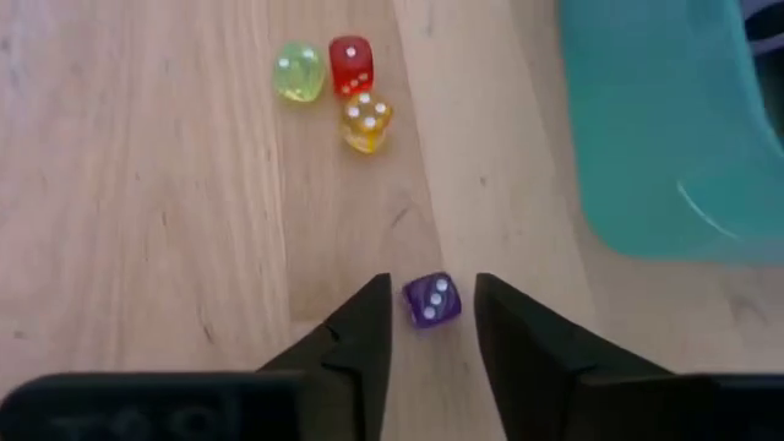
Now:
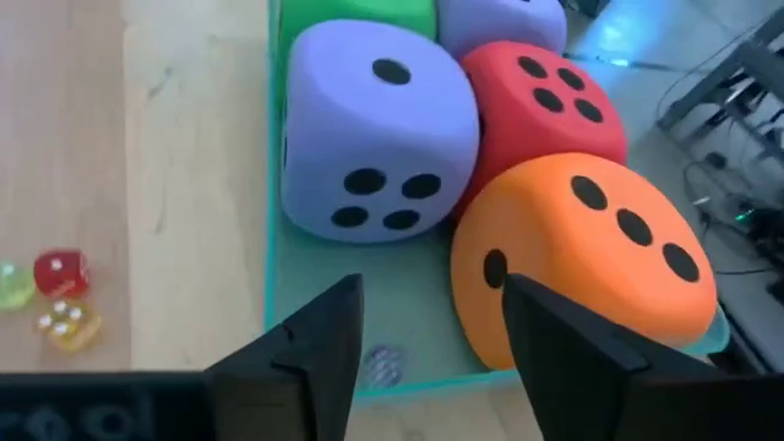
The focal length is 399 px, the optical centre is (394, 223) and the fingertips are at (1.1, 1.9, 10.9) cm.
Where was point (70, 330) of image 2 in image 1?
[378, 125]
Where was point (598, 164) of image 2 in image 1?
out of view
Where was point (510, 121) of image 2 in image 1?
out of view
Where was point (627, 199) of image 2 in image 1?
out of view
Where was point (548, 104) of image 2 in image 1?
out of view
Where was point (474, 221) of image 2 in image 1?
out of view
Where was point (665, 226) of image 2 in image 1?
out of view
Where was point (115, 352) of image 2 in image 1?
[410, 161]
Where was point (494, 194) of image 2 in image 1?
out of view
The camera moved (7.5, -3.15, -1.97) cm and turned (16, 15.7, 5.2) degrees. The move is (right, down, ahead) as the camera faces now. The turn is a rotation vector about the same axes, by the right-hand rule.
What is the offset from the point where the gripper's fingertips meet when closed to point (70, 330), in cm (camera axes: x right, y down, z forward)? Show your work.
Match in image 1: (378, 125)
Lens distortion: small
Corrected for the turn = (378, 125) rotated by (-16, -15.7, -5.2) degrees = (262, 244)
Disparity in x = 262 − 70 = 192 px
Pixels from centre = 262 − 394 = -132 px
Depth = (focal length × move right − pixels from centre × move ahead) ÷ disparity = (399 × 7.5 − (-132) × (-1.97)) ÷ 192 = (2992.5 − 260.04) ÷ 192 = 2732.46 ÷ 192 = 14.2 cm
Right of the camera ≈ -11.7 cm
Down from the camera ≈ 3.9 cm
From the fingertips = (right, down, depth) − fingertips = (-11.7, 3.9, 14.2) − (1.1, 1.9, 10.9) = (-12.8, 2.0, 3.3) cm
Between the fingers? no
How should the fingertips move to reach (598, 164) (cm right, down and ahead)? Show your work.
Match in image 1: out of view, so can't triangulate
Depth ≈ 17.1 cm
Right of the camera = (x − centre x) × depth ÷ focal length = (598 − 394) × 17.1 ÷ 399 = 8.7 cm
Down from the camera = (y − centre y) × depth ÷ focal length = (164 − 223) × 17.1 ÷ 399 = -2.5 cm
From the fingertips = (right, down, depth) − fingertips = (8.7, -2.5, 17.1) − (1.1, 1.9, 10.9) = (7.6, -4.4, 6.2) cm
Between the fingers? no
